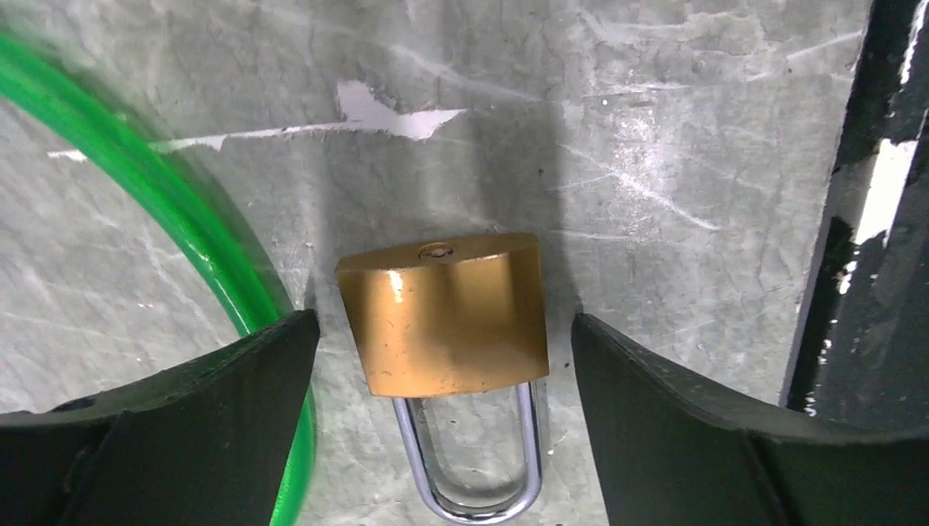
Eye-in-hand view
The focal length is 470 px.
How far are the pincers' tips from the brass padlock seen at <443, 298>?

0.9 inches

